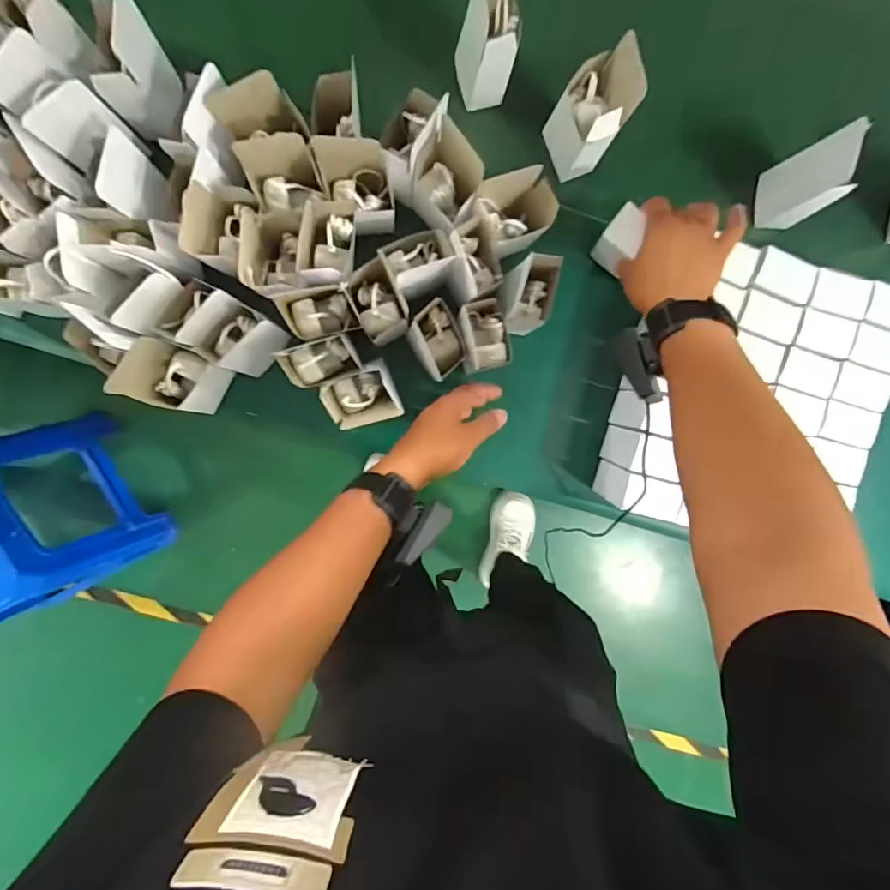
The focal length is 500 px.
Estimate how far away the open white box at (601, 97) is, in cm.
53.3
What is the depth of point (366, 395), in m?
0.50
